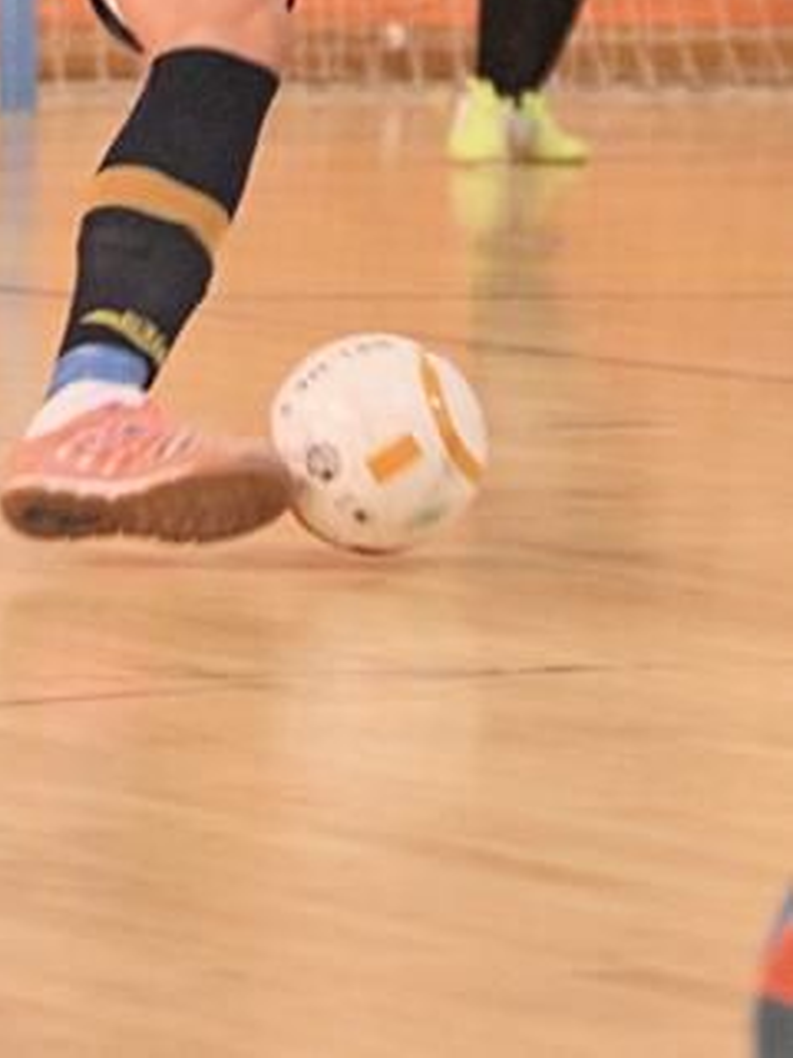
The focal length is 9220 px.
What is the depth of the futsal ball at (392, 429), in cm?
805.8
